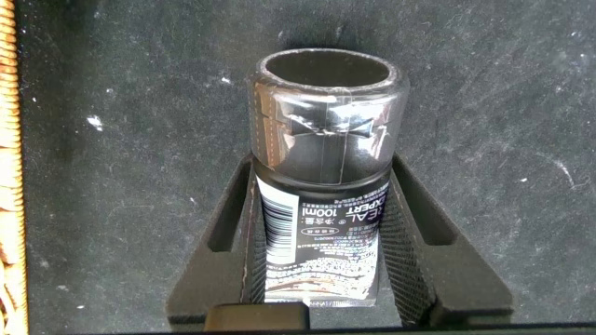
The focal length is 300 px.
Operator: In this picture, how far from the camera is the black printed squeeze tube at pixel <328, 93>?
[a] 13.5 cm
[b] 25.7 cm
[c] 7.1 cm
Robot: [c]
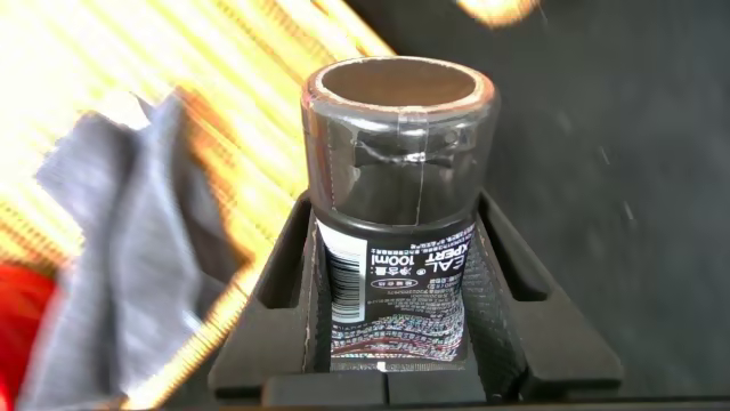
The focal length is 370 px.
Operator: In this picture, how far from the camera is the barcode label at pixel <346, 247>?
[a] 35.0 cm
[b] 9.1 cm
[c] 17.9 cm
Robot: [b]
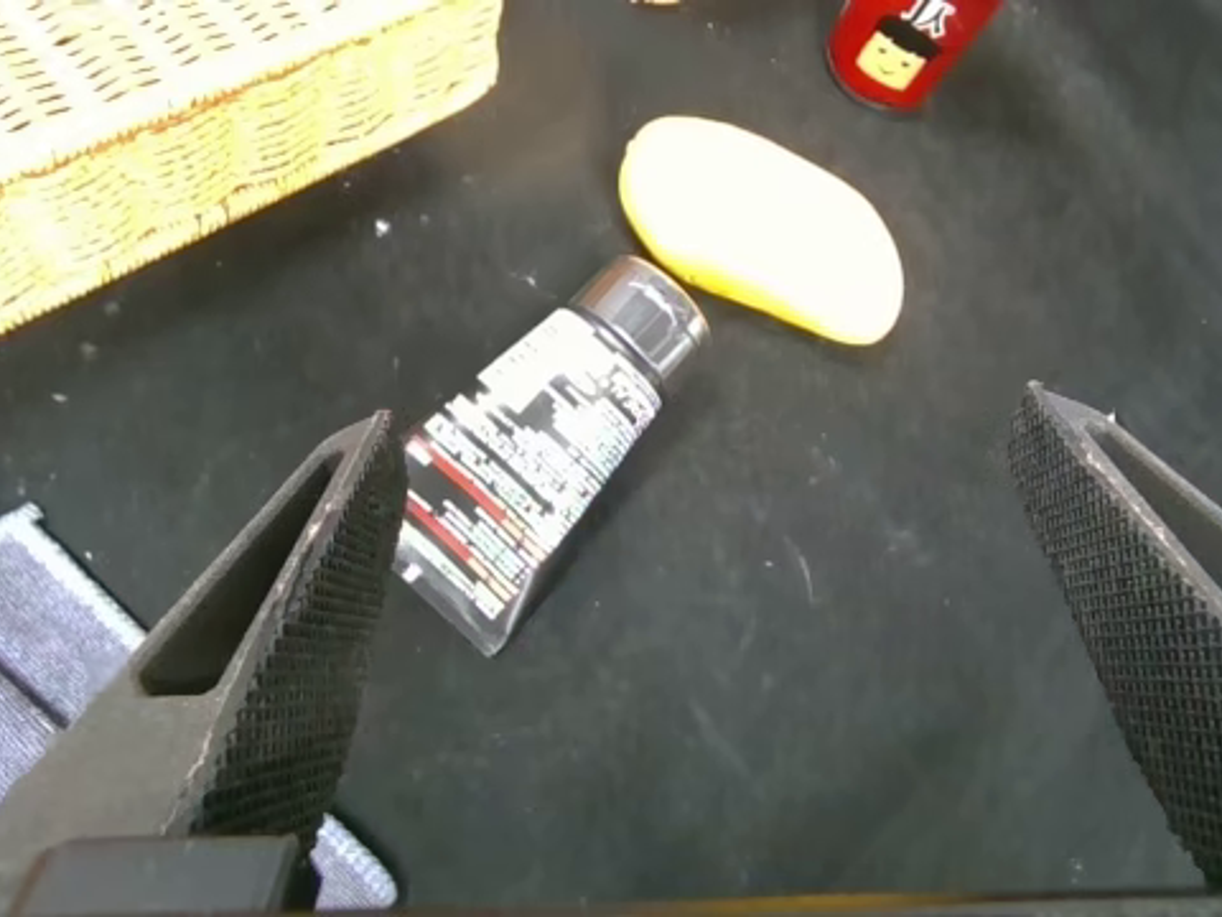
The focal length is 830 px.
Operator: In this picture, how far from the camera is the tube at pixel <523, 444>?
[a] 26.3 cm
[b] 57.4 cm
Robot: [a]
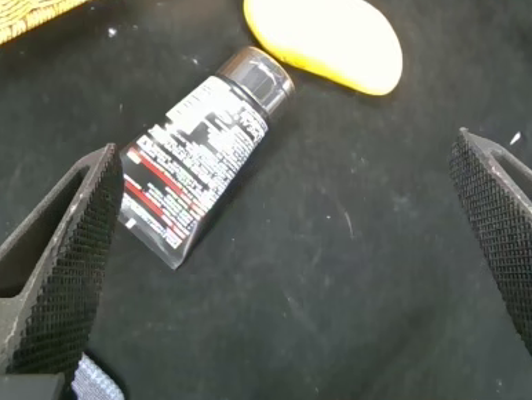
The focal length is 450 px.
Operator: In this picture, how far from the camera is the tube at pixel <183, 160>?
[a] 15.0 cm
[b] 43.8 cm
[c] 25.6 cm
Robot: [c]
